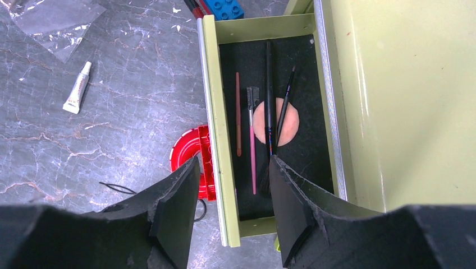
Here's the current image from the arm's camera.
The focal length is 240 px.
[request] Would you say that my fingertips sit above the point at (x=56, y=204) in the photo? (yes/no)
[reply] yes
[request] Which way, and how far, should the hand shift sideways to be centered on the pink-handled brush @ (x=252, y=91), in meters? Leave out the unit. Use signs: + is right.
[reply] 0.02
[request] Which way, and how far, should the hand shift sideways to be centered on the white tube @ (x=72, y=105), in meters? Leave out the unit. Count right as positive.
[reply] -0.22
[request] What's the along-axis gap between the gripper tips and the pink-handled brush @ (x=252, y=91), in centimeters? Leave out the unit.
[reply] 16
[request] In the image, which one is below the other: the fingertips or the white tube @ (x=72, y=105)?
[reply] the fingertips
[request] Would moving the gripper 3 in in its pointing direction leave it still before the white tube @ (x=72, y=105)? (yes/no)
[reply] yes
